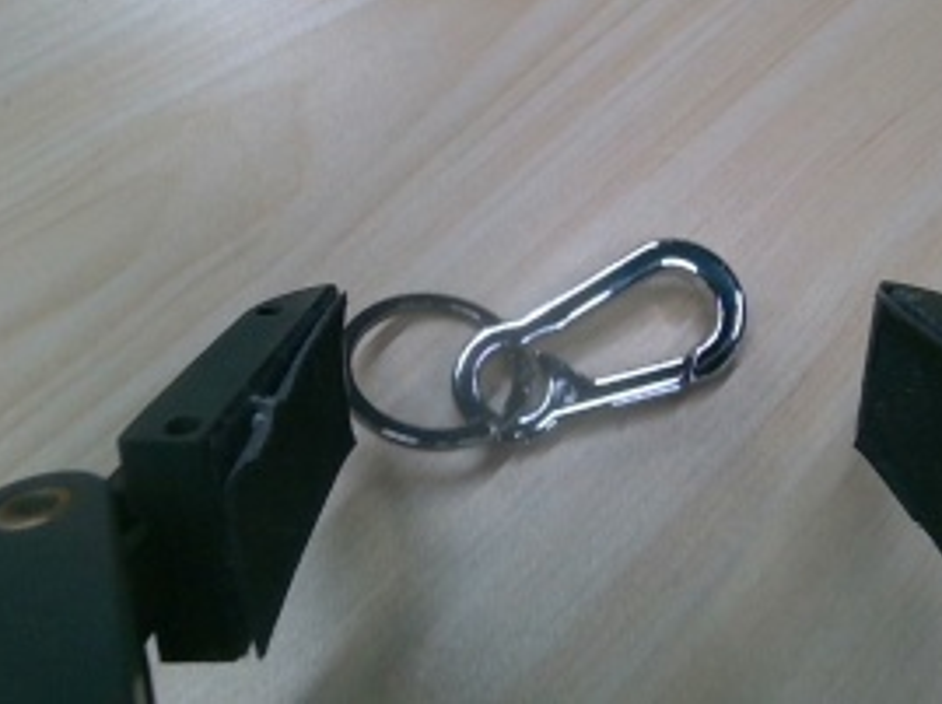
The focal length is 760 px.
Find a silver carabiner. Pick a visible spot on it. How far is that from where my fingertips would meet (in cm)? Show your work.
Where the fingertips would meet: at (597, 334), depth ≈ 11.4 cm
Silver carabiner: at (576, 394), depth ≈ 12.4 cm
Ahead = object depth − fingertip depth = 12.4 − 11.4 = 1.0 cm
Right of the fingertips ≈ -0.3 cm
Down from the fingertips ≈ 1.0 cm
Straight-line distance = √(ahead² + right² + down²) = √(1.0² + (-0.3)² + 1.0²) = 1.4 cm
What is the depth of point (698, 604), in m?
0.111
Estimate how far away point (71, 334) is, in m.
0.129
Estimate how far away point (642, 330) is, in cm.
13.1
